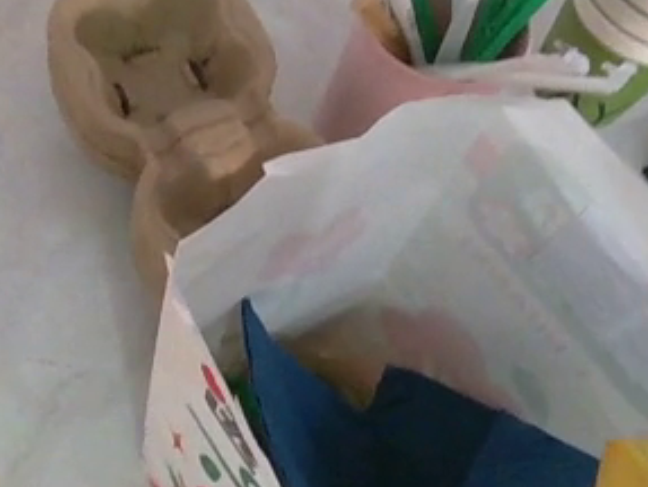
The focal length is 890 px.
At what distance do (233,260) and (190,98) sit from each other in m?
0.252

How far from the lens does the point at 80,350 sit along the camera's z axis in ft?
1.503

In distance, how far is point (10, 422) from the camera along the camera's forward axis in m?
0.436

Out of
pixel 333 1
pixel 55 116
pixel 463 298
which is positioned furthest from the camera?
pixel 333 1

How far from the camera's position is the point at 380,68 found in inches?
17.74

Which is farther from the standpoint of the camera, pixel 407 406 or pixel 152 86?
pixel 152 86

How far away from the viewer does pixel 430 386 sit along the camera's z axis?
386 mm

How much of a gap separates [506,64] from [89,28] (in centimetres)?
21.6

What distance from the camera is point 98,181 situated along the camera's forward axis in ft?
1.643

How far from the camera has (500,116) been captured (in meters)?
0.258

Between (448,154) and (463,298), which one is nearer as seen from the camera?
(448,154)

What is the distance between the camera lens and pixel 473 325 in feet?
1.126

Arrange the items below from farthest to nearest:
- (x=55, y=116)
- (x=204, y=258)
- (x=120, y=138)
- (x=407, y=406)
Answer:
1. (x=55, y=116)
2. (x=120, y=138)
3. (x=407, y=406)
4. (x=204, y=258)

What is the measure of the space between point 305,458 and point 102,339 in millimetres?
204

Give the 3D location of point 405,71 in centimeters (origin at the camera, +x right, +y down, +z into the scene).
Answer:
(4.1, -8.6, 43.9)

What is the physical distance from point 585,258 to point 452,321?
0.321ft

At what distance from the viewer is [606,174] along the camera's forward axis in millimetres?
245

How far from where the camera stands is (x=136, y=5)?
0.465 metres

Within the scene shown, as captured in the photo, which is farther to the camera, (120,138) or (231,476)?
(120,138)

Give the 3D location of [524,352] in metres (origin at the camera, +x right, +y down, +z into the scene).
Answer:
(0.071, 0.038, 0.323)

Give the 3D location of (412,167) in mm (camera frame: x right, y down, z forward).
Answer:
(26, -23, 269)

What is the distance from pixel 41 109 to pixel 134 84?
7.2 centimetres

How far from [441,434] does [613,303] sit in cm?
11.8
